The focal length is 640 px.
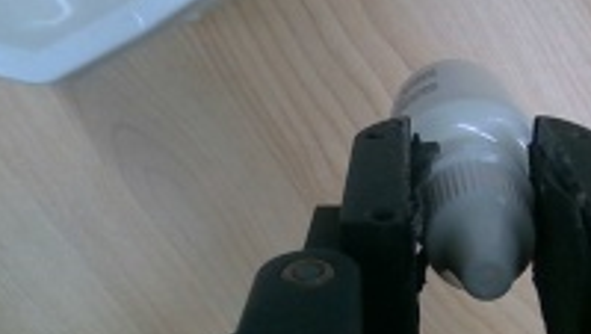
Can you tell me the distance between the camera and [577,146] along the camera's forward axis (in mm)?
90

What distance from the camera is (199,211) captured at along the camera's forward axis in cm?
28.2

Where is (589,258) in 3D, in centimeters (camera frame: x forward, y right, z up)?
(7.2, 3.5, -1.1)

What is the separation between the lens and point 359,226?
77mm

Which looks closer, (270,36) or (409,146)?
(409,146)

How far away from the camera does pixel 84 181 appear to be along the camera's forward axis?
28.3cm

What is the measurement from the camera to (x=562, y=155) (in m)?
0.088

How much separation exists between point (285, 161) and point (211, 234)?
0.146 feet

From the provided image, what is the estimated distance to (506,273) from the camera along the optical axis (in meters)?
0.085

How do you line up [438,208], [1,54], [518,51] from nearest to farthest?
[438,208] < [1,54] < [518,51]

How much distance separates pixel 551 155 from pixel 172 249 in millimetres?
217

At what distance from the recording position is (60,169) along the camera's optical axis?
0.283 meters

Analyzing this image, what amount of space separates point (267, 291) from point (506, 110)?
0.203 ft

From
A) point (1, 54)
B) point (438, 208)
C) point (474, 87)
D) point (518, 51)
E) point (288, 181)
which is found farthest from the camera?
point (288, 181)

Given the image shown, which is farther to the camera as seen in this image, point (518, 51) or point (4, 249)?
point (4, 249)

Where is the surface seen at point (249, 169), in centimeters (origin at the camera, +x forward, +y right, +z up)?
(27.6, -1.8, -0.1)

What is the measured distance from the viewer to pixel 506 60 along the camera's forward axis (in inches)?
10.06

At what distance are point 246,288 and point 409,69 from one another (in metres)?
0.117

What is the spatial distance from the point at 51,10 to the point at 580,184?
9.31 inches

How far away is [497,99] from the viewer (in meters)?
0.117

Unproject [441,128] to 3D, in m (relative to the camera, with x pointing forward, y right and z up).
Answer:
(0.109, 0.025, 0.007)

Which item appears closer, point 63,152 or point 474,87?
point 474,87
